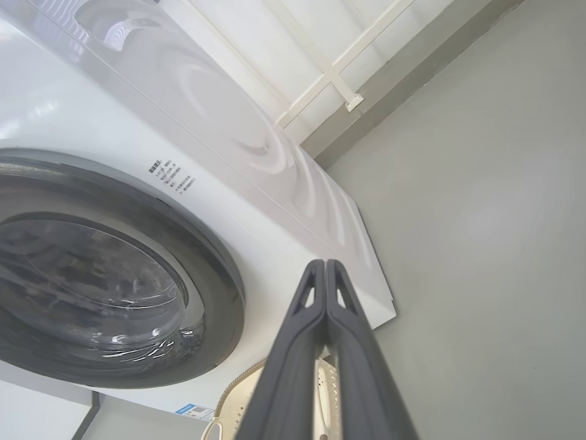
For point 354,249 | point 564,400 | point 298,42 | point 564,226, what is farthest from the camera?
point 298,42

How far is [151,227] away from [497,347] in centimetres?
53.2

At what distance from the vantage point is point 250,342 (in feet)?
1.907

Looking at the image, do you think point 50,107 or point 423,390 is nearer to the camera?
point 50,107

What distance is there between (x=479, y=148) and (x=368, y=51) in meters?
0.794

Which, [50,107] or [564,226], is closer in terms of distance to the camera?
[50,107]

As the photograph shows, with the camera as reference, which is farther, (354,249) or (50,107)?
(354,249)

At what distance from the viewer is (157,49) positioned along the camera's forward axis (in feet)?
1.660

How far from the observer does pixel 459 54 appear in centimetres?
104.8

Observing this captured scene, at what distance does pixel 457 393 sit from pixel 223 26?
1.369 metres

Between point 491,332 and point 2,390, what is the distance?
2156mm

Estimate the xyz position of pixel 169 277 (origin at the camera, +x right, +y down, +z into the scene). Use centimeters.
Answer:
(-19.7, 9.1, 48.5)

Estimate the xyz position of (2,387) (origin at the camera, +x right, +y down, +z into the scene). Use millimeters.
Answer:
(-1455, 831, 1459)

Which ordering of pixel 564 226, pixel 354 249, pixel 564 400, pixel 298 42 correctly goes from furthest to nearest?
pixel 298 42, pixel 354 249, pixel 564 226, pixel 564 400

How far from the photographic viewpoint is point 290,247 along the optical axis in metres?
0.455

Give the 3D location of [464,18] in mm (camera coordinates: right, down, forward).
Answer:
(590, -698, 1023)

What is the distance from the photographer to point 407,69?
111.7 cm

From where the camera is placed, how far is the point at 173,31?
2.087ft

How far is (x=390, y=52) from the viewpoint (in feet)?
4.254

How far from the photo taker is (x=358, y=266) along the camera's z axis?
1.909 feet

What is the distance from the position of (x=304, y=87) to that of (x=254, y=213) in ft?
3.450

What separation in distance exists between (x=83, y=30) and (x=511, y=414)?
0.733 metres

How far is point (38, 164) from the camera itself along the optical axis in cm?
34.1
